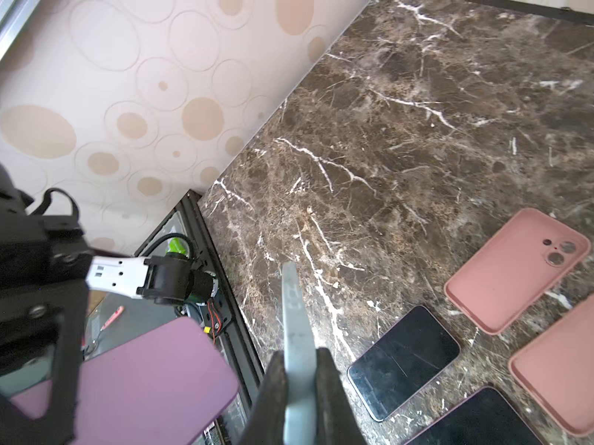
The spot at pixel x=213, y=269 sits 57.1 centimeters from the camera.
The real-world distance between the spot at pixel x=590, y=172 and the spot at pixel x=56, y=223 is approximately 52.7 centimeters.
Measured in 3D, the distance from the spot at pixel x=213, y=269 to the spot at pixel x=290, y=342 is 52.1 centimeters.
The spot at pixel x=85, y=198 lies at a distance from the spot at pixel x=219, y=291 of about 41.5 centimeters.
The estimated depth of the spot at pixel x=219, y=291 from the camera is 53.8 centimeters.
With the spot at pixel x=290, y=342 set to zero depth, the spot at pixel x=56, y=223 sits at 6.1 centimeters.
